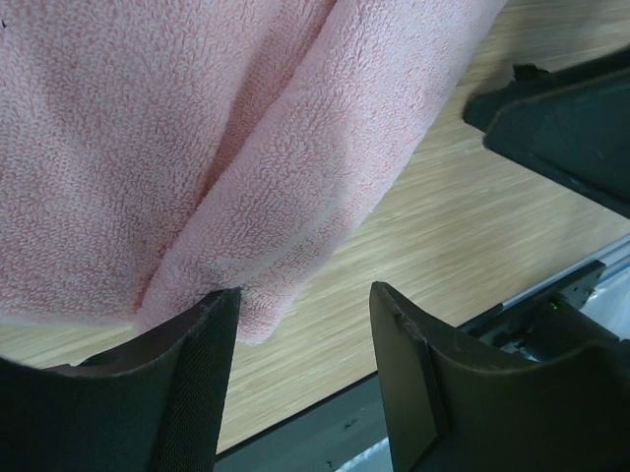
Query: Next: the spot at pixel [603, 330] or the spot at pixel [34, 302], which is closer to the camera?
Result: The spot at pixel [34, 302].
Query: Can you measure the spot at pixel [102, 218] to the spot at pixel [34, 302] in centimeters? No need to be exact.
Result: 4 cm.
Query: Estimate the camera's range to the spot at pixel [372, 450]. Report lengths in centimeters. No need to be exact.
Result: 36 cm.
Query: What distance is the spot at pixel [312, 397] from the camera at in centimeters? No need to be exact.
Result: 26 cm.
Query: Measure the straight-line distance from the spot at pixel [603, 330] to the spot at pixel [27, 356]. Report lengths in centimeters. No need to be exact.
Result: 42 cm.
Query: What's the 3D distance the spot at pixel [312, 397] to the spot at pixel [335, 15] in centimeters? No need to be exact.
Result: 23 cm.
